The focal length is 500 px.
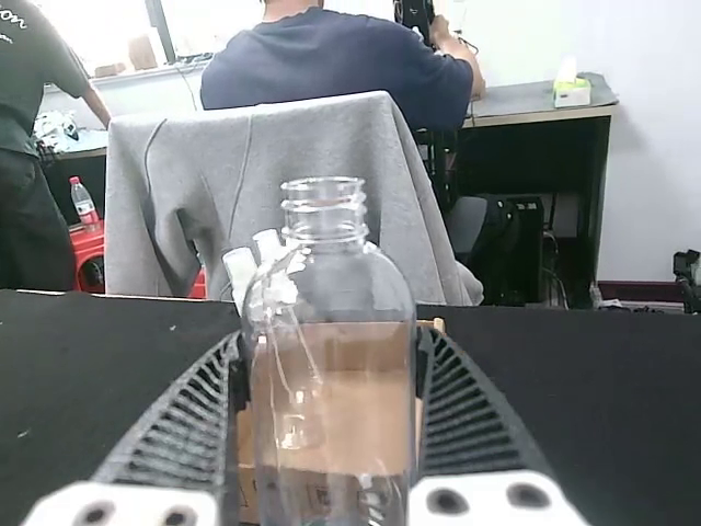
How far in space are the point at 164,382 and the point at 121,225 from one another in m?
0.34

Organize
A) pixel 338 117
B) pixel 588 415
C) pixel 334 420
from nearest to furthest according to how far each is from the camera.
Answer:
pixel 334 420 → pixel 588 415 → pixel 338 117

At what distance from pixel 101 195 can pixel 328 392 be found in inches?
59.82

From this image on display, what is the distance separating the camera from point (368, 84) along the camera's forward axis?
0.69 m

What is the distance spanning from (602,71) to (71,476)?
133.4 cm

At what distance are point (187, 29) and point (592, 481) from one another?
1.71 m

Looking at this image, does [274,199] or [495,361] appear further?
[274,199]

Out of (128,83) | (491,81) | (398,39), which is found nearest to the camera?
(398,39)

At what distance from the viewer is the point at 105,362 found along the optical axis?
475 millimetres

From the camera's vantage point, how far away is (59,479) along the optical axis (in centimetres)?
35.3

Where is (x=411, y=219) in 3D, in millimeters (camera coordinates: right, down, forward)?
(83, -45, 599)

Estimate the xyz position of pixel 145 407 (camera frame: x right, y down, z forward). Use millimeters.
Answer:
(-162, 123, 410)

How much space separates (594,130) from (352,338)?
4.298 feet

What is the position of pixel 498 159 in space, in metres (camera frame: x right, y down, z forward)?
(0.414, -0.258, 1.324)

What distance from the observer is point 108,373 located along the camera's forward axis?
18.09 inches

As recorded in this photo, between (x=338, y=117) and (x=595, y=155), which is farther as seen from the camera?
(x=595, y=155)

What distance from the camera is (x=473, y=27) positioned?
1311 millimetres

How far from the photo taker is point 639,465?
28.8 centimetres

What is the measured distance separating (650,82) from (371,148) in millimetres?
920

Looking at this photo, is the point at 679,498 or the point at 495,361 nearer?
the point at 679,498

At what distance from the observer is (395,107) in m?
0.59

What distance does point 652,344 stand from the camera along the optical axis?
1.232ft

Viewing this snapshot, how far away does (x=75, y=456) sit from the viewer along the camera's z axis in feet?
1.22
